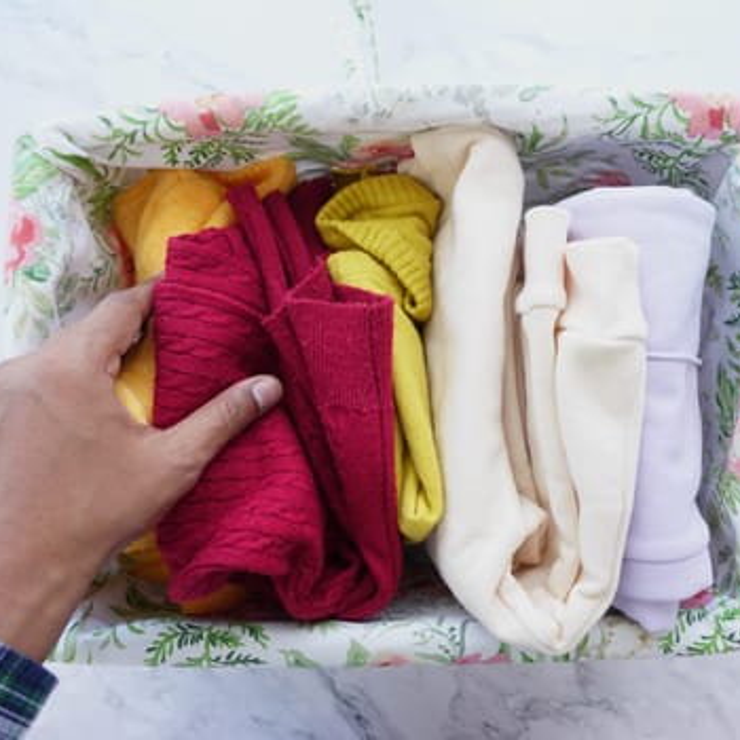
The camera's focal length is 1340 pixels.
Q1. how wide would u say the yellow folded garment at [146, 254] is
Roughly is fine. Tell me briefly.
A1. Approximately 88 millimeters.

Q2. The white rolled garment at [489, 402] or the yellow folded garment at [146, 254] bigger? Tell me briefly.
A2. The white rolled garment is larger.

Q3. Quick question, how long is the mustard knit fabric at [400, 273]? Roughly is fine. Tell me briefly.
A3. It's about 175 millimeters long.

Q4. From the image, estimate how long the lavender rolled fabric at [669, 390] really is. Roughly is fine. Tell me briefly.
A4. close to 206 millimeters

